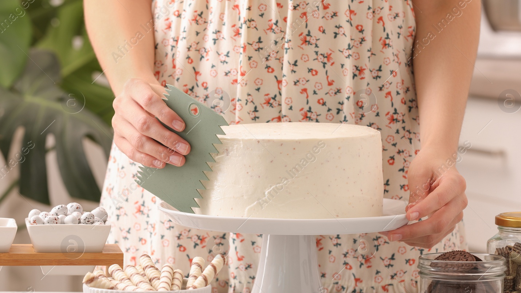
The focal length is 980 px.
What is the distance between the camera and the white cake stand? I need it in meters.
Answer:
1.171
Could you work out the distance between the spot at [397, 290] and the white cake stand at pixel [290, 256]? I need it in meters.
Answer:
0.251
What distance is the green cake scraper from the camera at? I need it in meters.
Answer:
1.149
